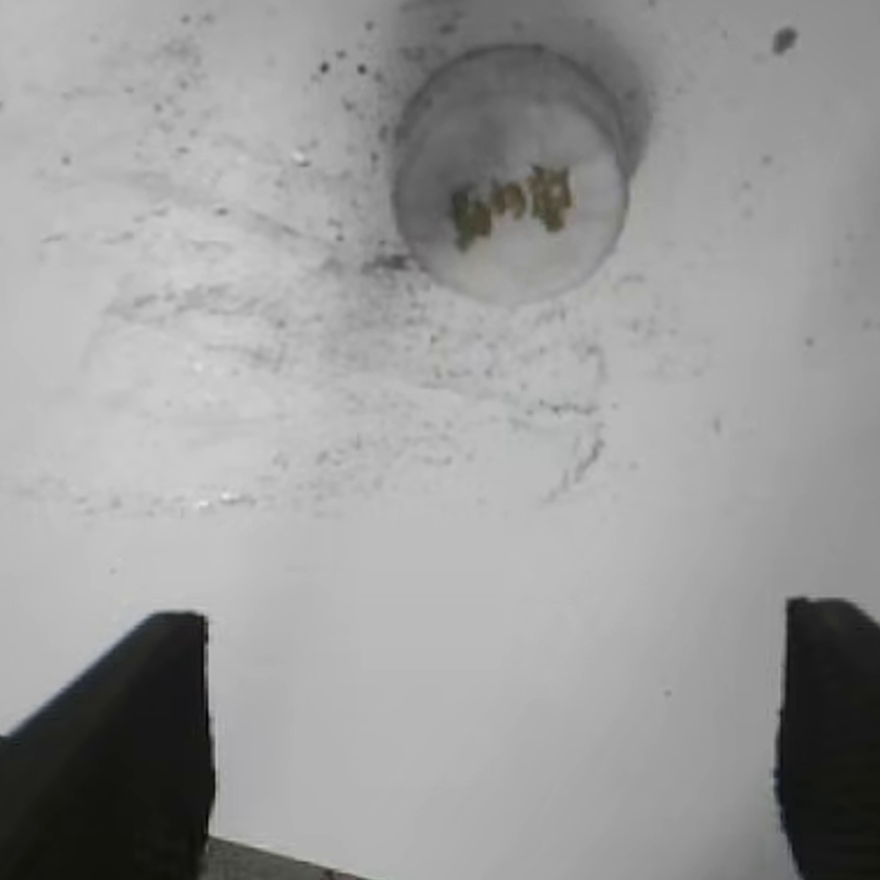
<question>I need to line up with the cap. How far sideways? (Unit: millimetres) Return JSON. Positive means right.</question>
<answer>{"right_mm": 2}</answer>
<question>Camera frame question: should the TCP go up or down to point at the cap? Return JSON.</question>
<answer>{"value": "up"}</answer>
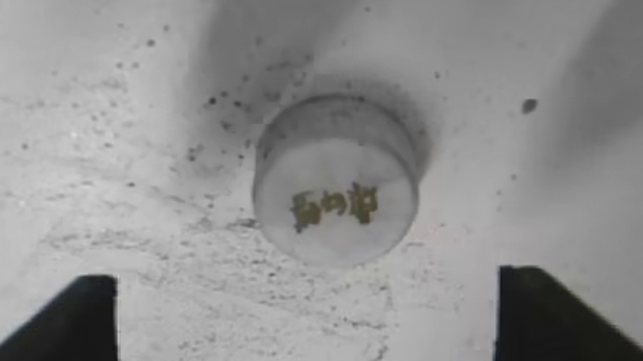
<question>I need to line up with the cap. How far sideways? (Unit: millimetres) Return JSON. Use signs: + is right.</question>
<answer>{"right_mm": 5}</answer>
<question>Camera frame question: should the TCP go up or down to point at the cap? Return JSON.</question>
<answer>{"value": "up"}</answer>
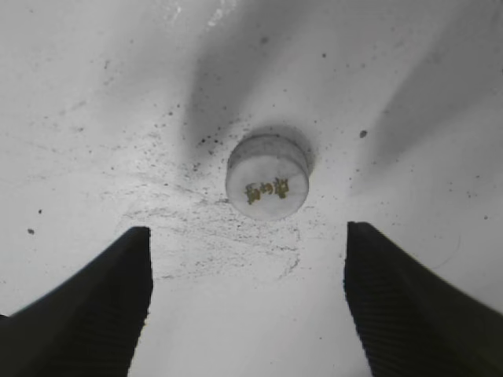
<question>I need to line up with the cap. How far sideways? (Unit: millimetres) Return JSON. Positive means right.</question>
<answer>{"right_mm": 6}</answer>
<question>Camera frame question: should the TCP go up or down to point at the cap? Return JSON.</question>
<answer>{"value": "up"}</answer>
